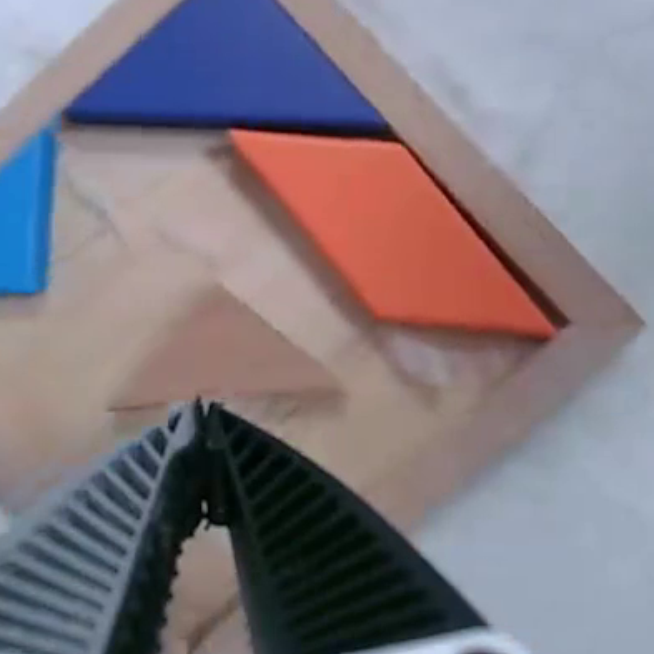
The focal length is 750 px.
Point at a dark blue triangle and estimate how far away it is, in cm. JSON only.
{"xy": [223, 60], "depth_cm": 15.4}
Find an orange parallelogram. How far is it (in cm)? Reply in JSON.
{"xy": [388, 225], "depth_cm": 14.7}
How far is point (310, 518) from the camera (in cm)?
10.0
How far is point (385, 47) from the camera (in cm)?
15.8
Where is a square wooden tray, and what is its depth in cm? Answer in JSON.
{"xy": [30, 366], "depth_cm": 16.3}
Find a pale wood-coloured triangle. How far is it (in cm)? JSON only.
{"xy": [223, 356], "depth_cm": 15.8}
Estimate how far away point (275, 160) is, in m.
0.150
